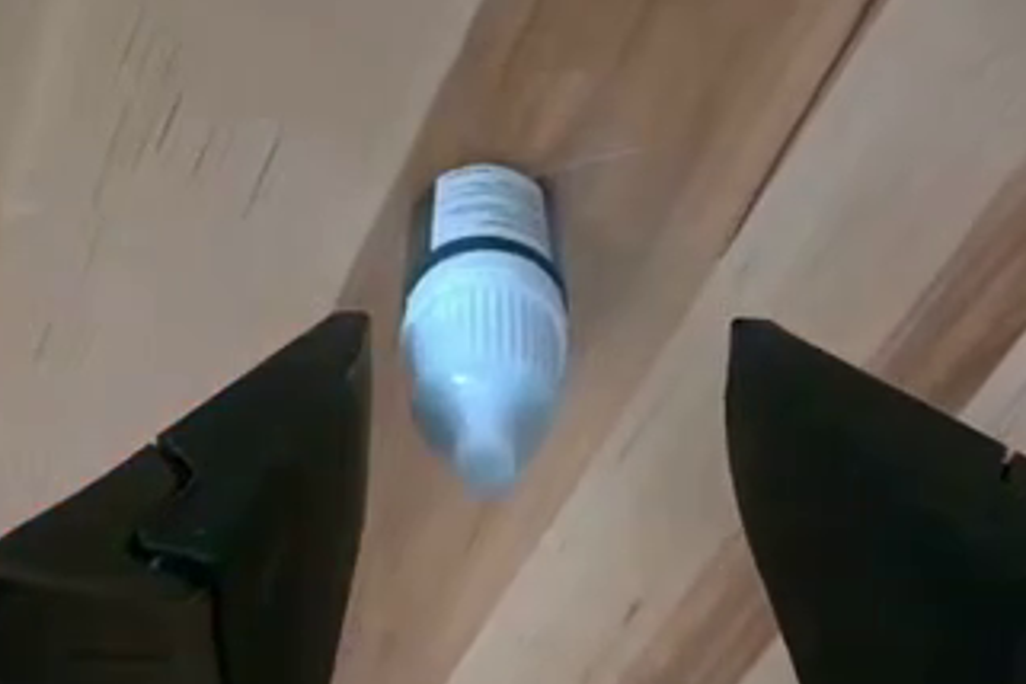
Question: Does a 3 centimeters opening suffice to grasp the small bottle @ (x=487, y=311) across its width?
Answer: Yes.

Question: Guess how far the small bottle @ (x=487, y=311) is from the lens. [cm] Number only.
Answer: 10.6

